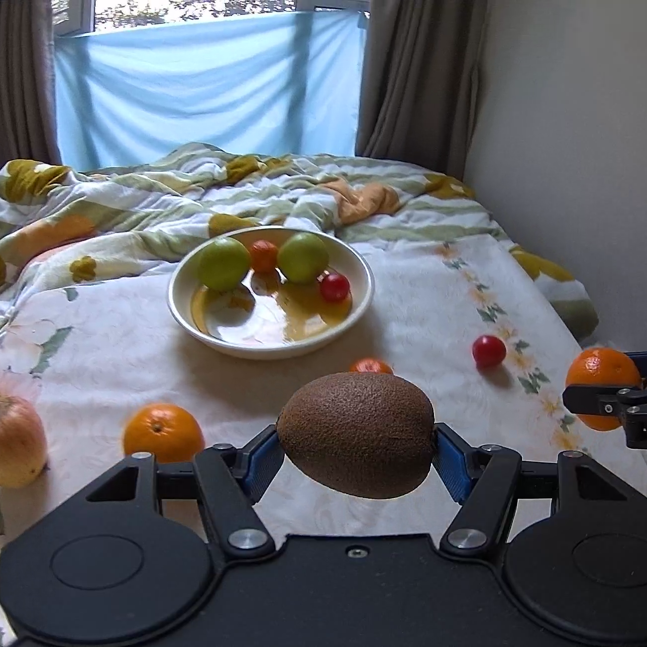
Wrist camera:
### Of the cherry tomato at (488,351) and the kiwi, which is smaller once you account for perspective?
the cherry tomato

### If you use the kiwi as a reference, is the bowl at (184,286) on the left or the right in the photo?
left

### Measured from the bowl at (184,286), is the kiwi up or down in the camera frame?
down

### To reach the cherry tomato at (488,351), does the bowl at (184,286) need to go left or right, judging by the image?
right

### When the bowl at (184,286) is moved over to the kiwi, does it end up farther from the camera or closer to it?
closer

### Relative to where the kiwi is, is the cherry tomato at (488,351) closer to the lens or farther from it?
farther

